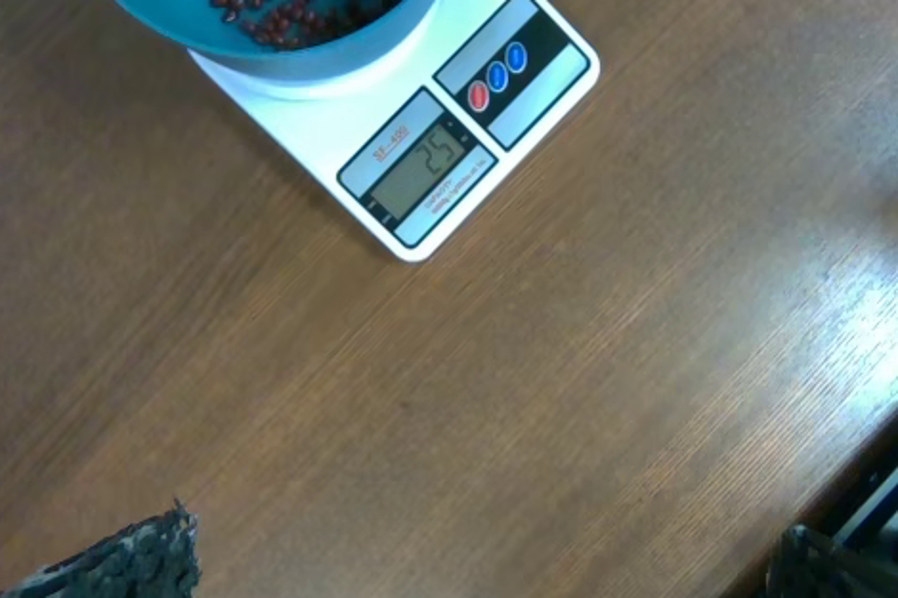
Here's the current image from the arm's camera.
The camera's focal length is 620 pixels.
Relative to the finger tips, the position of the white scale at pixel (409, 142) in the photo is higher.
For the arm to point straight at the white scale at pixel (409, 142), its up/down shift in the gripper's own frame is 0.021 meters up.
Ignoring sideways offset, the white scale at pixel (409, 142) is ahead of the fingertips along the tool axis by 0.266 meters.
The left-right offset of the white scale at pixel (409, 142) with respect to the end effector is 0.044 meters left.
